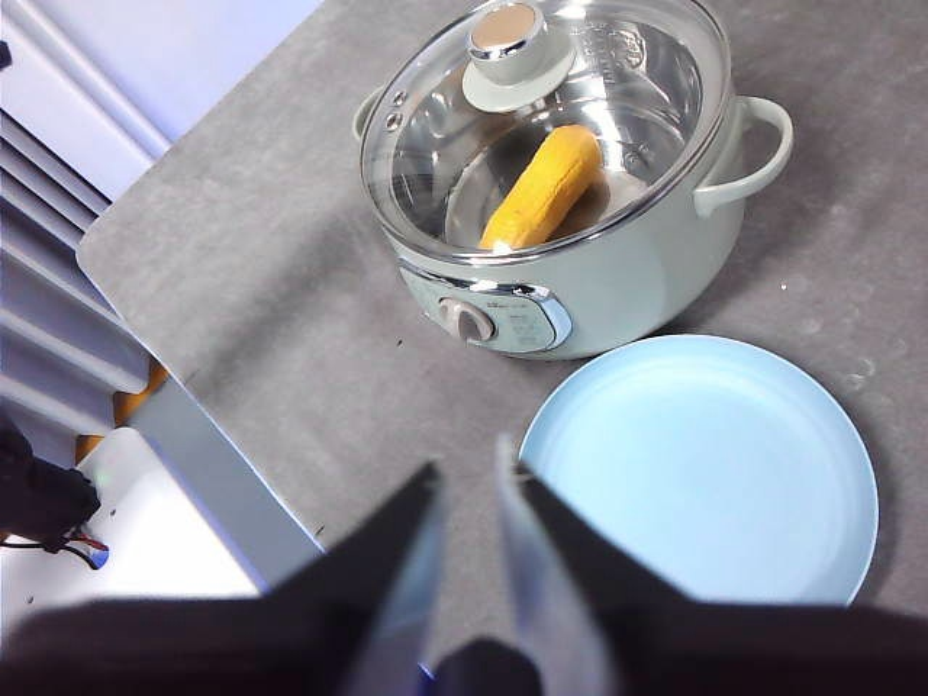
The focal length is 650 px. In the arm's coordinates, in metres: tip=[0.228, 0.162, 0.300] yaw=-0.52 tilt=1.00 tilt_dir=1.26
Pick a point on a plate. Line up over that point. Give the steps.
Plate: pixel (705, 467)
Going straight down, the gripper lands at: (629, 676)
Error right in the image ≈ 0.060 m
Error up in the image ≈ 0.110 m
Image right, in the arm's axes = (cos(yaw), sin(yaw)) = (cos(-0.52), sin(-0.52)) = (0.868, -0.497)
Image up, in the arm's axes = (-sin(yaw), cos(yaw)) = (0.497, 0.868)
Move = error right × image right + error up × image up = 0.060 × (0.868, -0.497) + 0.110 × (0.497, 0.868) = (0.107, 0.066) m
Goal = tip + move = (0.228, 0.162) + (0.107, 0.066) = (0.335, 0.228) m
Length of the move = √(0.107² + 0.066²) = 0.126 m
Already lined up (within 0.02 m)? 0.126 ≥ 0.02, so no
